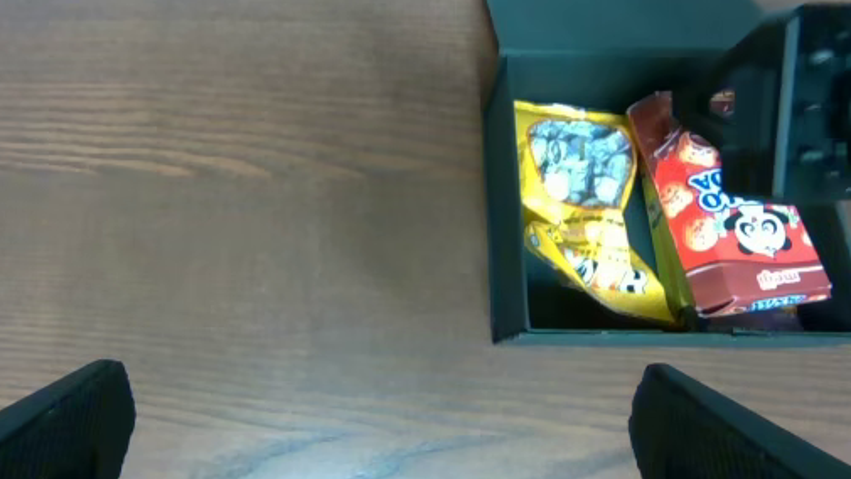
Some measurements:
is the gripper right of the container @ column 511, row 235
(yes/no)

no

How much further along its pointing direction must the tool tip go to reach the level of the container @ column 511, row 235?

It's 0.223 m.

